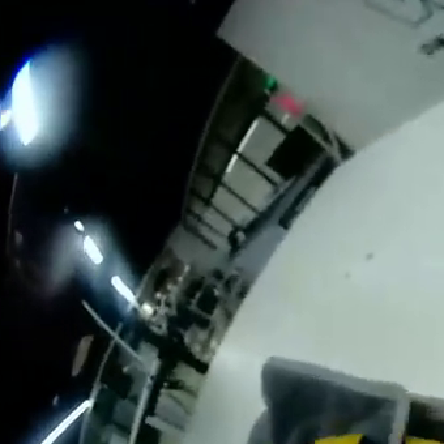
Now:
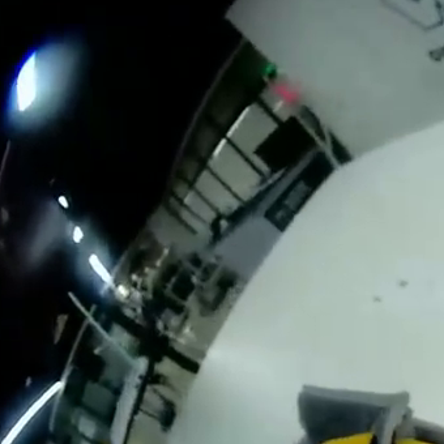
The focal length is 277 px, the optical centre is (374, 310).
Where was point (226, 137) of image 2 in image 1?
[237, 153]
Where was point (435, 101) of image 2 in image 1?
[436, 95]
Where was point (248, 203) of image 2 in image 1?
[263, 213]
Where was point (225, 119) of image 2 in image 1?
[233, 135]
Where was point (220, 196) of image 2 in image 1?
[236, 210]
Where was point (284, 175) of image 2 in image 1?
[294, 182]
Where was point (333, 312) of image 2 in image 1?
[322, 289]
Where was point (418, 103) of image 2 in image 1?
[419, 99]
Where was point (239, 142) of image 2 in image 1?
[251, 156]
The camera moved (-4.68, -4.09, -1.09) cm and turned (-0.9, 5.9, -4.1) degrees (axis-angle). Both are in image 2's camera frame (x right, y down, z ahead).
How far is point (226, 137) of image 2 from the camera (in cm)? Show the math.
In image 1: (237, 153)
Lens distortion: too large to triangulate
Estimated depth ≈ 305.3 cm
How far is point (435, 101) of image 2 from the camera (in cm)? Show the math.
In image 1: (436, 95)
Lens distortion: too large to triangulate
Estimated depth ≈ 177.2 cm
